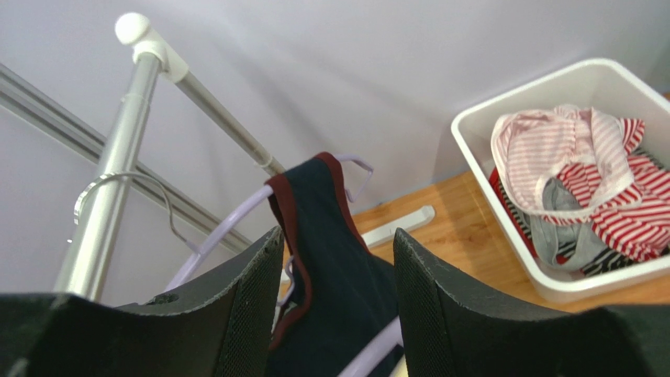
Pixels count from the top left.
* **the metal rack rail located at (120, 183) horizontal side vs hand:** Left.
